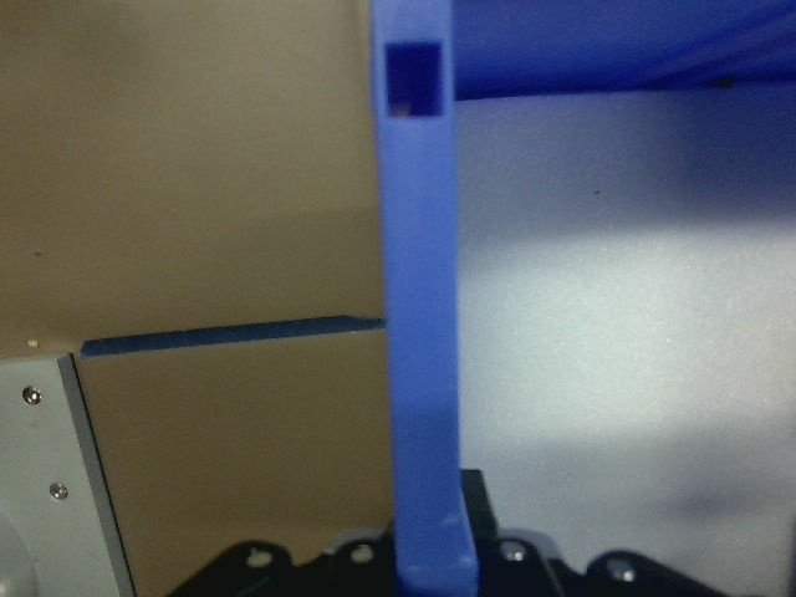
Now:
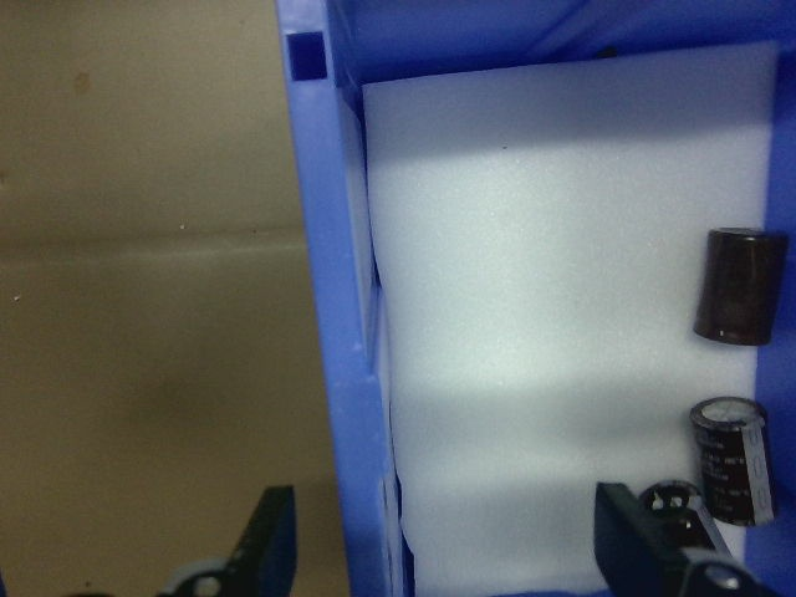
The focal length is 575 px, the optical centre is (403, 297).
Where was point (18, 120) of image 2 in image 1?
out of view
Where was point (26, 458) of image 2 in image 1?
out of view
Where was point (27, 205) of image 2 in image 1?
out of view
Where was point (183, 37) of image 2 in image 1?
out of view
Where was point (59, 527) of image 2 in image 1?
out of view
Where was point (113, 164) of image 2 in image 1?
out of view
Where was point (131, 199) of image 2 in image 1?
out of view
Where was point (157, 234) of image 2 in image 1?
out of view
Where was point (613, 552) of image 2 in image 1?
on the gripper
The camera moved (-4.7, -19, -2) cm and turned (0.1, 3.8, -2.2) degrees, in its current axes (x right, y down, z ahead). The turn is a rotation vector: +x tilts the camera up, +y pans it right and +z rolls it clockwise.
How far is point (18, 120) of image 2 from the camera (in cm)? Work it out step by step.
Match in image 1: out of view, so can't triangulate
Estimated depth ~ 26.1 cm
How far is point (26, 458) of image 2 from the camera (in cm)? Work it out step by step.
Match in image 1: out of view, so can't triangulate
Estimated depth ~ 29.8 cm
